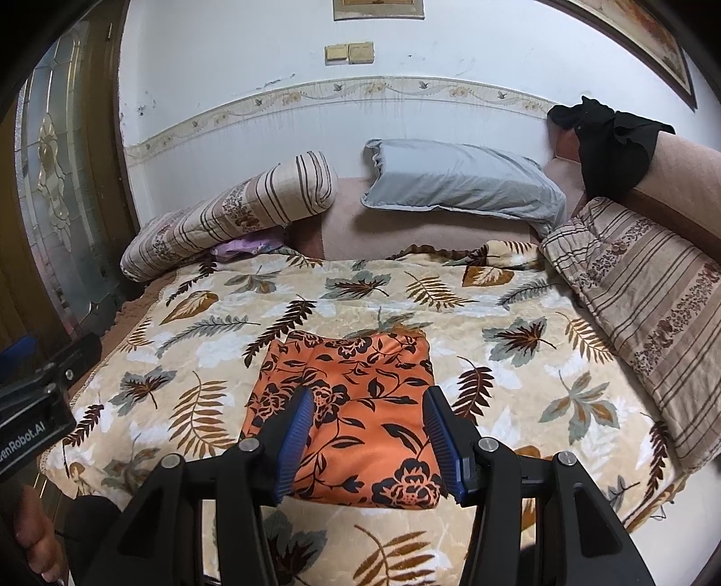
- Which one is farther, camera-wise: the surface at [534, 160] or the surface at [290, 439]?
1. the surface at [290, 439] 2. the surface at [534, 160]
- 2.
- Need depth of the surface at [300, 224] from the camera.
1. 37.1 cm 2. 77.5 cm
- 2.
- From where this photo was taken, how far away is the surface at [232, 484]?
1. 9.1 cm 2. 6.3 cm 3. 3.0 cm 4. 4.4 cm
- 2.
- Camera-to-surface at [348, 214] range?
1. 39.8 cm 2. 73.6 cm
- 2.
